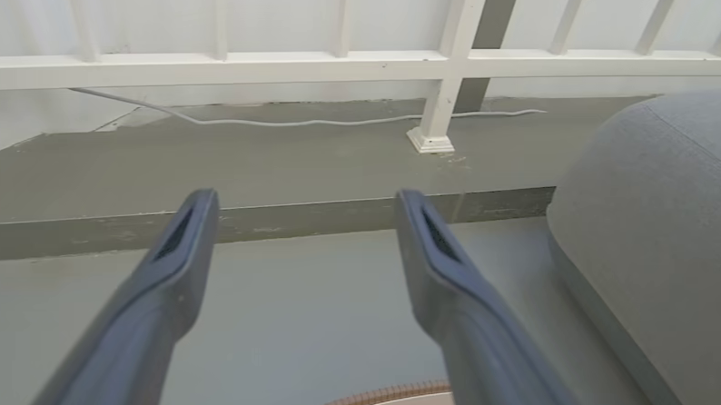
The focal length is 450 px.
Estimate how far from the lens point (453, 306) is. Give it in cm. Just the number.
8.2

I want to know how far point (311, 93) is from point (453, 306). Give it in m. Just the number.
0.935

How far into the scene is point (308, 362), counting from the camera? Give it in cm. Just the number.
58.8

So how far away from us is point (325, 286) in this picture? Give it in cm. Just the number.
68.4

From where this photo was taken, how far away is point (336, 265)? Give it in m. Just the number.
0.717

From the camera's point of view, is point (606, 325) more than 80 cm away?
No

